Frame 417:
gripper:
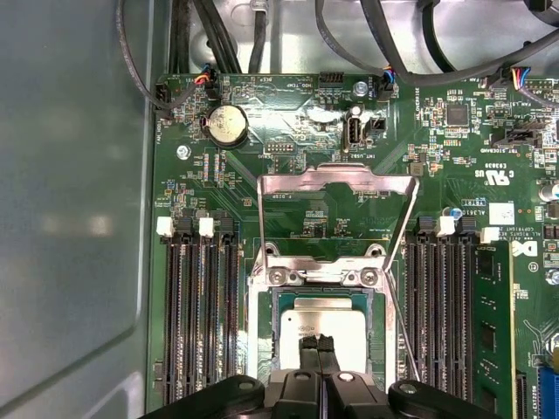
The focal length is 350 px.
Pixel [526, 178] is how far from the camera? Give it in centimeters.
18.2 cm
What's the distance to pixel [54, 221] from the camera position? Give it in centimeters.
11.1 cm
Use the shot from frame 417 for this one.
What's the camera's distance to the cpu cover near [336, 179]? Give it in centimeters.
13.0 cm
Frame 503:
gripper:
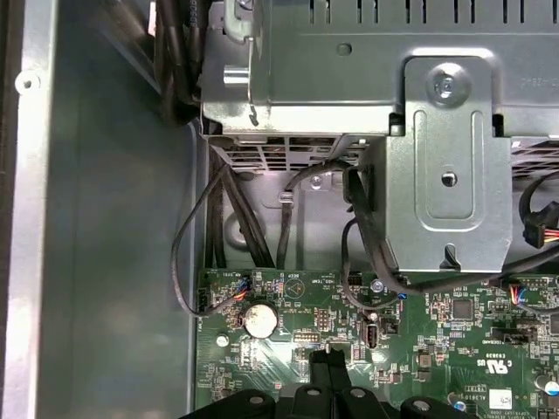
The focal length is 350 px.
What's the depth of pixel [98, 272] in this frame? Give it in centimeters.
9.9 cm
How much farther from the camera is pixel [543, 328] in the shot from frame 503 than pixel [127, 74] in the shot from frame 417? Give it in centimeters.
4.8 cm
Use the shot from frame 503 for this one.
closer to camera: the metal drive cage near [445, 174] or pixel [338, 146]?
The metal drive cage near [445, 174]
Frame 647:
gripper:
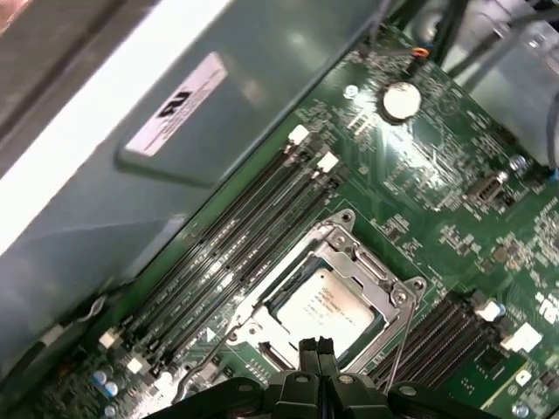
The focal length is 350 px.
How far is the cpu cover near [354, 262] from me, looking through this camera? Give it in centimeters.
18.9 cm
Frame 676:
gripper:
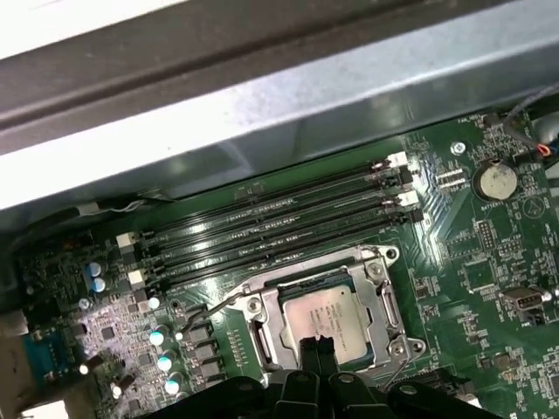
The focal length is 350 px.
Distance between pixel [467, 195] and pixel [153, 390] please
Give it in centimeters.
21.3 cm
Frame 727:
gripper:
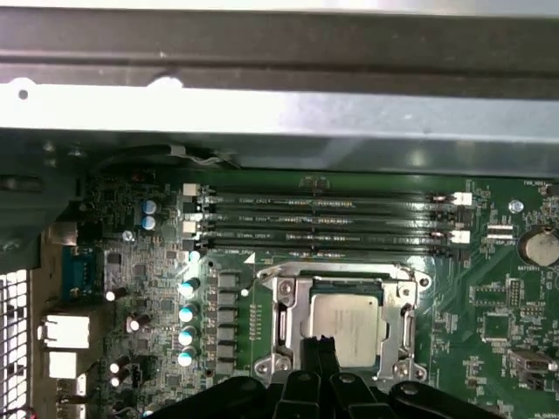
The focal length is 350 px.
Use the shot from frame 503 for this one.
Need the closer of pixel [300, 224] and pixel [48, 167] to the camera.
Pixel [48, 167]
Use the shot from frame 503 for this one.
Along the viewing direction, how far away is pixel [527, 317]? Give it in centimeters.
20.8 cm
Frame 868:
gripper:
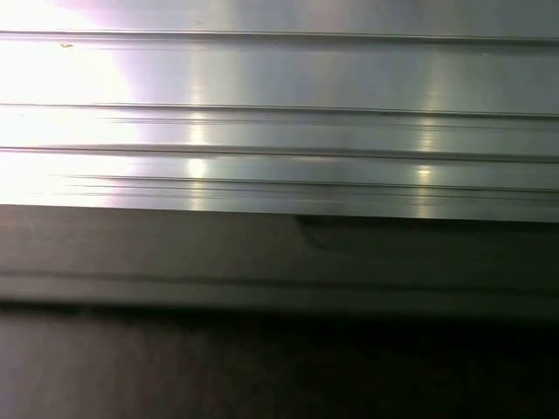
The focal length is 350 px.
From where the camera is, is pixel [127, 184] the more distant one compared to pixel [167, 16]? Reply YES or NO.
YES
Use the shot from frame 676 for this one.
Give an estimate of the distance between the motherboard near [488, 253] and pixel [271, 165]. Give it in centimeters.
13.3 cm
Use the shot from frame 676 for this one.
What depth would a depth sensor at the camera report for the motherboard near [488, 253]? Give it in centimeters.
19.5 cm
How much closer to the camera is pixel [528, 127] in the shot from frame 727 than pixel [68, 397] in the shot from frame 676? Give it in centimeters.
12.2 cm
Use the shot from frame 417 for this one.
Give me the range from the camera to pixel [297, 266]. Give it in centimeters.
17.6 cm
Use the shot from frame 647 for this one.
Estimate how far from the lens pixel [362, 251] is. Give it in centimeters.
19.0 cm
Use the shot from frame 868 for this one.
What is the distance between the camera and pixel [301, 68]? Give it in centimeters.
19.5 cm
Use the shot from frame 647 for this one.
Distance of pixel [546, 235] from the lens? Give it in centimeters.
19.3 cm
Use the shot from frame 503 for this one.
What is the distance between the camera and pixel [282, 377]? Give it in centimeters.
21.2 cm
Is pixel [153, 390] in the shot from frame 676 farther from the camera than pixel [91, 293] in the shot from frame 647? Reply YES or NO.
YES
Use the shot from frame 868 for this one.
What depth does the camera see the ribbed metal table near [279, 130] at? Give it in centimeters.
21.1 cm
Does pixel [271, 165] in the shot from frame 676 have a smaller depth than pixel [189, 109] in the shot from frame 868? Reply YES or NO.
YES
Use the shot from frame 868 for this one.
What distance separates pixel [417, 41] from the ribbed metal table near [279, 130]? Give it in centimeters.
8.9 cm
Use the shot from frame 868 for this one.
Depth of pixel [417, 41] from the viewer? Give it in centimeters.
18.6 cm
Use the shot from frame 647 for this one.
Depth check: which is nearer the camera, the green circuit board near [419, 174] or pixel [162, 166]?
Pixel [162, 166]
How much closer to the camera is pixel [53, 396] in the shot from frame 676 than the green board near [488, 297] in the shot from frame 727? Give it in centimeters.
2.7 cm
